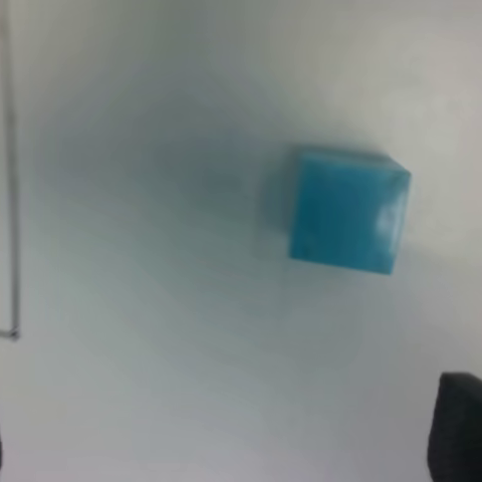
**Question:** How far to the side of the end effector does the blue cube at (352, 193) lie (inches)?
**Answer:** The left/right displacement of the blue cube at (352, 193) relative to the tool tip is 2.4 inches to the right.

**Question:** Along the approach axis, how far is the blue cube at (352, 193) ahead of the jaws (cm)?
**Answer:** Only counting the approach direction, the blue cube at (352, 193) is forward of the fingertip plane by 14.4 centimeters.

